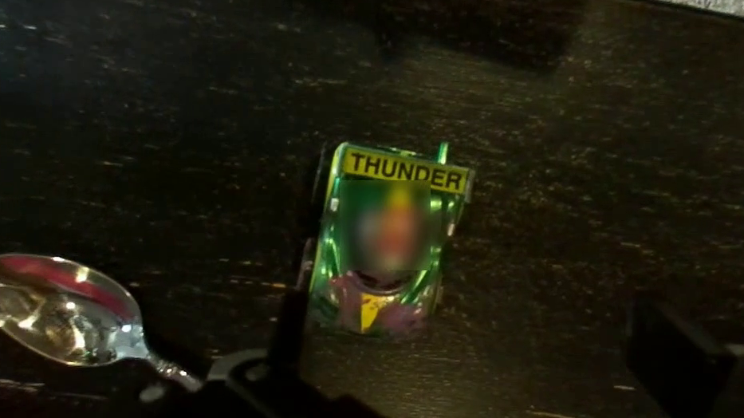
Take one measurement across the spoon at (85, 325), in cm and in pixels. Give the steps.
Real size ≈ 4.1 cm
Edges: (70, 364), (106, 275)
Apparent size = √((106 − 70)² + (364 − 275)²) = 96 px
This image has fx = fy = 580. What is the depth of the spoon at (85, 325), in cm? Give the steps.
Distance = focal length × real size / apparent size = 580 × 4.1 / 96 = 24.8 cm
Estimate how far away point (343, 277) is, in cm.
23.2
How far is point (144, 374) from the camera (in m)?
0.263
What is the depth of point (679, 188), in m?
0.268
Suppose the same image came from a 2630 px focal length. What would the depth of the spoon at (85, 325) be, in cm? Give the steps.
Distance = focal length × real size / apparent size = 2630 × 4.1 / 96 = 112.3 cm
